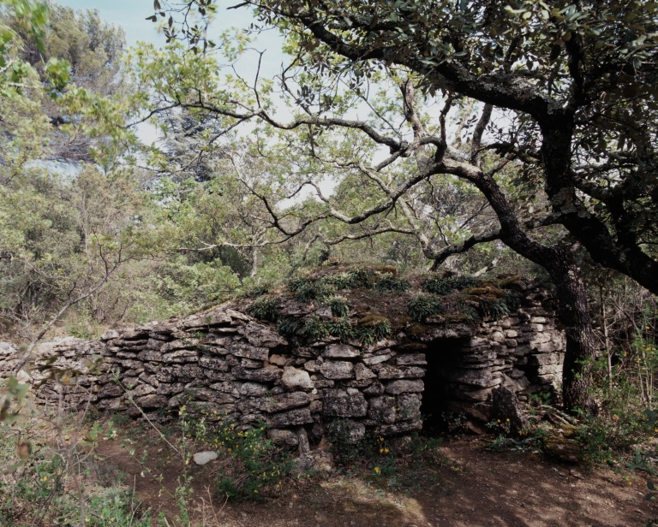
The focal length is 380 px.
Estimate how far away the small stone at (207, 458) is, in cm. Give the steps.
Edge pixels: (193, 460), (218, 454)
Actual size ≈ 36.5 cm
Apparent size = sqrt((218 - 193)^2 + (460 - 454)^2) = 26 px
Distance = focal length * actual size / apparent size = 380 * 36.5 / 26 = 533.5 cm
